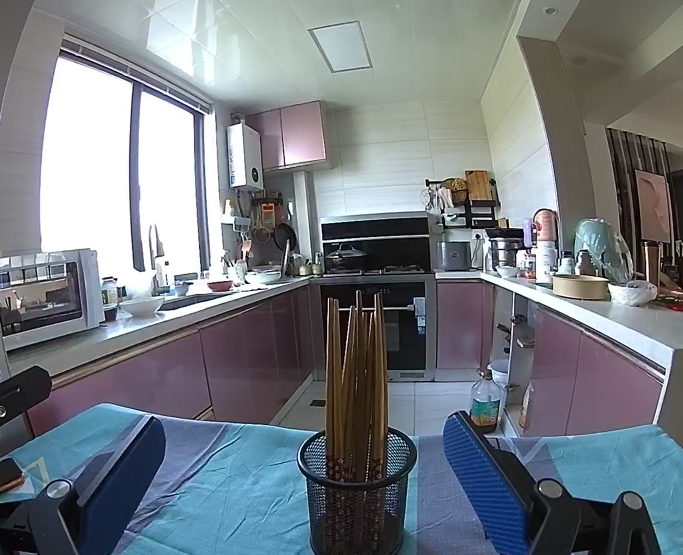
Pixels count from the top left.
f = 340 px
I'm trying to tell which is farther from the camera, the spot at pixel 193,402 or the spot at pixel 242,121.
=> the spot at pixel 242,121
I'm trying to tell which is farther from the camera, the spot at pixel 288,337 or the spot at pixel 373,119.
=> the spot at pixel 373,119
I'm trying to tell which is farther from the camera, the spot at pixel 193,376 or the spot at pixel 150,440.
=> the spot at pixel 193,376
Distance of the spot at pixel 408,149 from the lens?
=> approx. 2.79m
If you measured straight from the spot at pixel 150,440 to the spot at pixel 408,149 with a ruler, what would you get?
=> approx. 3.02m
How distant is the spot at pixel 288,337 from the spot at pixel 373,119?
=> approx. 2.03m
